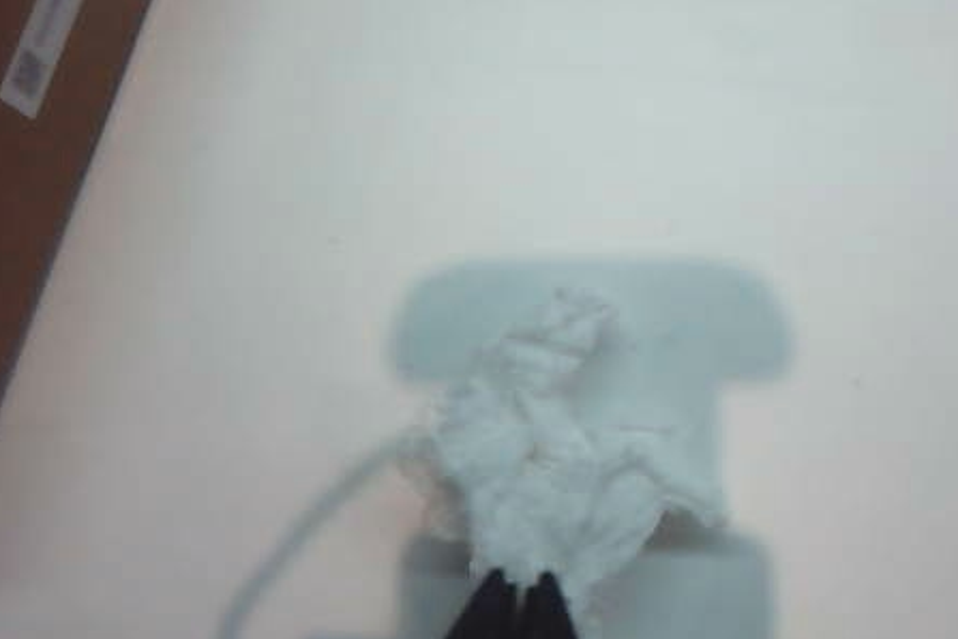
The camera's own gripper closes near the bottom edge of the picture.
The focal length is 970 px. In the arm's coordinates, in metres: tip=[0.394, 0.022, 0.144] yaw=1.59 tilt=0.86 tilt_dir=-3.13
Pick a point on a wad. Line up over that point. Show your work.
Wad: at (547, 462)
Going straight down, the gripper lands at: (567, 578)
Error right in the picture ≈ -0.005 m
Error up in the picture ≈ 0.021 m
Picture right, in the arm's axes = (cos(yaw), sin(yaw)) = (cos(1.59), sin(1.59)) = (-0.019, 1.000)
Picture up, in the arm's axes = (-sin(yaw), cos(yaw)) = (-1.000, -0.019)
Move = error right * picture right + error up * picture up = -0.005 * (-0.019, 1.000) + 0.021 * (-1.000, -0.019) = (-0.021, -0.005) m
New position = tip + move = (0.394, 0.022) + (-0.021, -0.005) = (0.373, 0.017) m
Length of the move = sqrt((-0.021)^2 + (-0.005)^2) = 0.022 m
Lined up before the move (within 0.02 m)? 0.022 >= 0.02, so no
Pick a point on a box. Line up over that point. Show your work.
Box: at (35, 41)
Going straight down, the gripper lands at: (567, 578)
Error right in the picture ≈ -0.110 m
Error up in the picture ≈ 0.100 m
Picture right, in the arm's axes = (cos(yaw), sin(yaw)) = (cos(1.59), sin(1.59)) = (-0.019, 1.000)
Picture up, in the arm's axes = (-sin(yaw), cos(yaw)) = (-1.000, -0.019)
Move = error right * picture right + error up * picture up = -0.110 * (-0.019, 1.000) + 0.100 * (-1.000, -0.019) = (-0.098, -0.112) m
New position = tip + move = (0.394, 0.022) + (-0.098, -0.112) = (0.296, -0.090) m
Length of the move = sqrt((-0.098)^2 + (-0.112)^2) = 0.149 m
Lined up before the move (within 0.02 m)? 0.149 >= 0.02, so no
